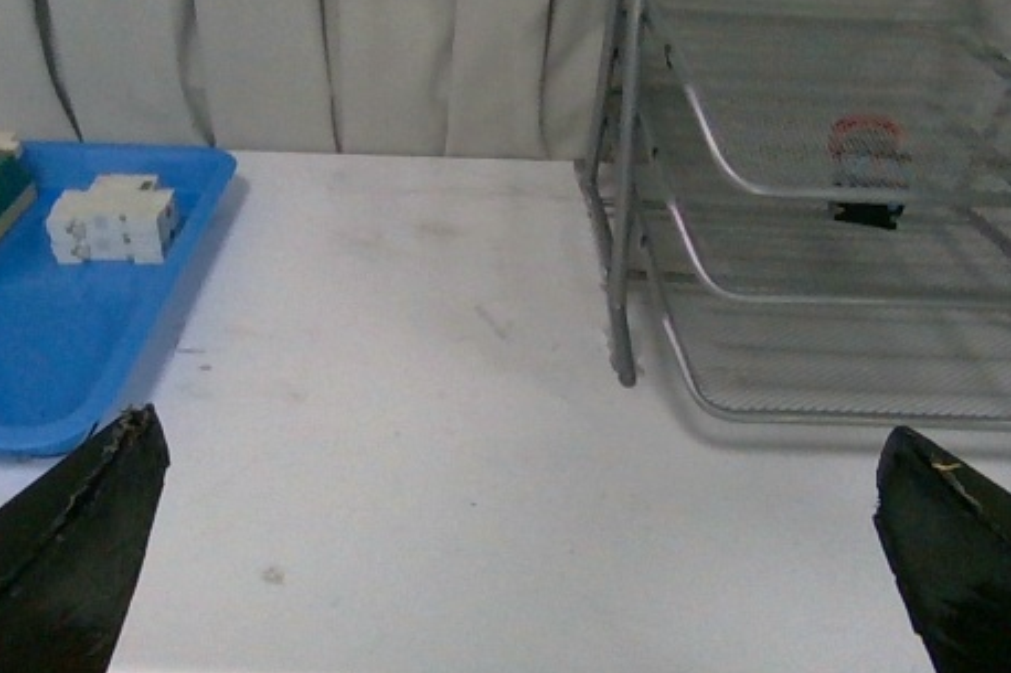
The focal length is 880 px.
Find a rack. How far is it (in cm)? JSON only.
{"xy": [817, 171], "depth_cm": 39.1}
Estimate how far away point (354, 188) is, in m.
0.713
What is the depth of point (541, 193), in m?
0.709
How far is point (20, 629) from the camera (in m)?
0.072
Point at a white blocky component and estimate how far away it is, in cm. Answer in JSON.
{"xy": [122, 219], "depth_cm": 59.4}
